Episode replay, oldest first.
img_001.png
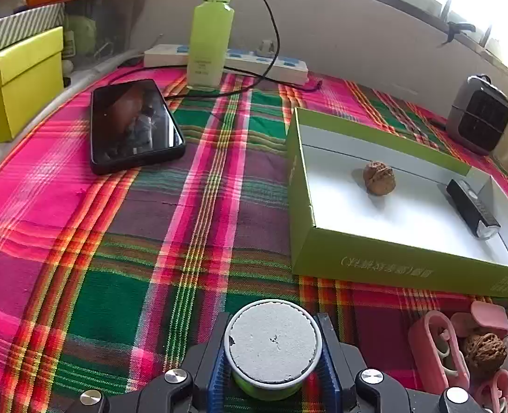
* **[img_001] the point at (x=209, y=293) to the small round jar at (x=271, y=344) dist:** 5.4 cm
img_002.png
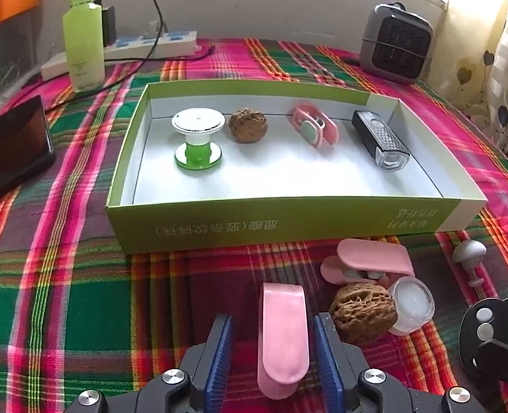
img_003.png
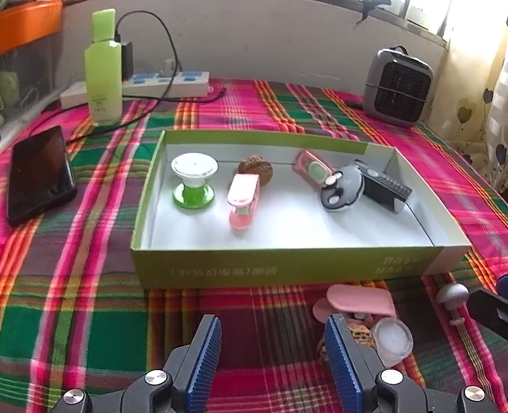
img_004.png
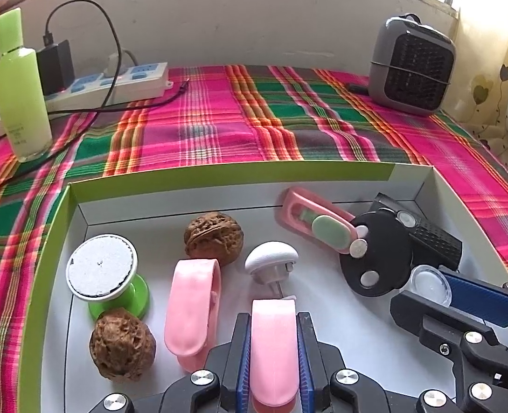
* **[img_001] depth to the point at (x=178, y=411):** 6.2 cm
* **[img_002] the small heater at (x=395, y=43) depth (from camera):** 37.1 cm
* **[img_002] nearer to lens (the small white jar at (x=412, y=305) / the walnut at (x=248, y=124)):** the small white jar
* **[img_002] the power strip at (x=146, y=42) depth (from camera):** 35.8 cm
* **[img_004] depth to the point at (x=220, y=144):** 23.3 cm
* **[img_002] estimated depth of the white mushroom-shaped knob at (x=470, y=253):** 14.3 cm
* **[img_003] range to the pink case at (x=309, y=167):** 25.7 cm
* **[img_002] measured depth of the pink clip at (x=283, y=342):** 9.7 cm
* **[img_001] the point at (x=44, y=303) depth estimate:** 11.2 cm
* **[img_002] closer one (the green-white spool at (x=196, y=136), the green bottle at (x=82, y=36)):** the green-white spool
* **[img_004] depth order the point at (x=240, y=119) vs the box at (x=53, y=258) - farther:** the point at (x=240, y=119)
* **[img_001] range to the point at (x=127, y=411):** 6.0 cm
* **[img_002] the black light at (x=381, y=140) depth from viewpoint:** 20.8 cm
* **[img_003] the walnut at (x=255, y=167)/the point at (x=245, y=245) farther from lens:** the walnut at (x=255, y=167)
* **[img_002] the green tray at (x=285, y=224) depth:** 14.3 cm
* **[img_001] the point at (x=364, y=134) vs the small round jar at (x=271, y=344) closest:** the small round jar at (x=271, y=344)
